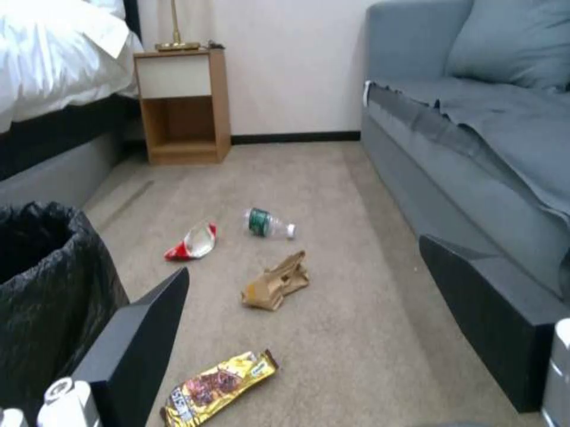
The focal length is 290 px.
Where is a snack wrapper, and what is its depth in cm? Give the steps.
Location: (217, 388)
Endpoints: (205, 371), (228, 404)
Size in pixels = √((228 - 205)² + (404 - 371)²) = 40 px
Actual size ≈ 6.7 cm
Distance = focal length · actual size / size in pixels = 290 · 6.7 / 40 = 48.6 cm
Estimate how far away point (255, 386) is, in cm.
52.5
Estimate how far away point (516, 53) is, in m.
0.997
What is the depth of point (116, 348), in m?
0.079
